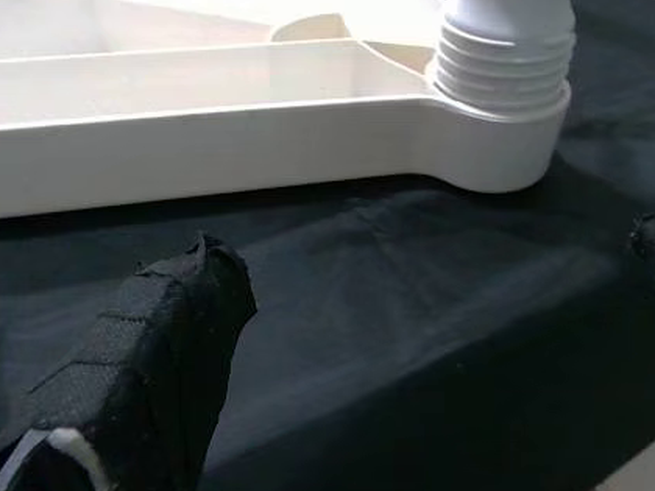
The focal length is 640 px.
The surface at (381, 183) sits 0.233 meters from the camera.
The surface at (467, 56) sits 0.194 meters from the camera.
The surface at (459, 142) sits 0.211 meters from the camera.
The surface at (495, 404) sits 0.183 meters from the camera.
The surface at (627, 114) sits 0.281 meters from the camera.
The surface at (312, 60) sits 0.240 meters from the camera.
